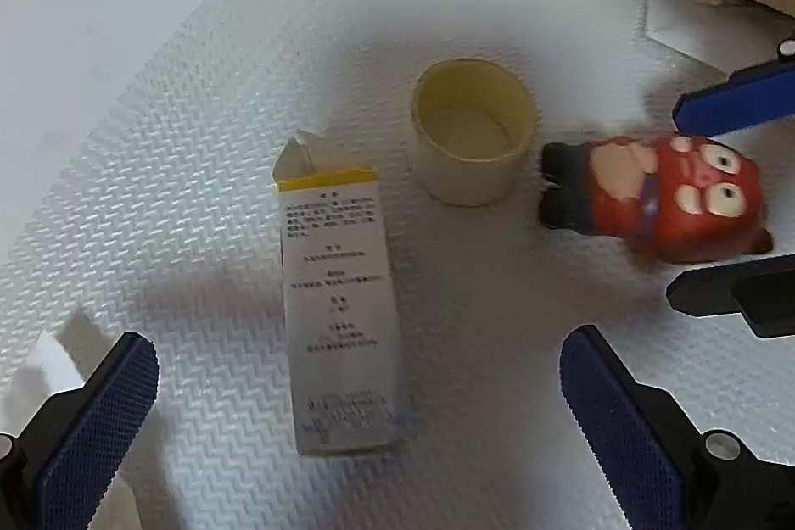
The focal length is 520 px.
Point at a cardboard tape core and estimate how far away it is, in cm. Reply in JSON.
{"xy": [469, 132], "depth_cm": 16.1}
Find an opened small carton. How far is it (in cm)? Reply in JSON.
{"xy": [338, 307], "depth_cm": 10.7}
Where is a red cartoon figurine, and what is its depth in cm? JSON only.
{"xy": [656, 197], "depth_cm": 12.4}
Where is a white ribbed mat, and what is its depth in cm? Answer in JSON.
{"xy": [274, 26], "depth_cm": 19.0}
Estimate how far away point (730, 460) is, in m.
0.06
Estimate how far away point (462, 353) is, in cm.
13.7
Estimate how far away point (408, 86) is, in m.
0.17
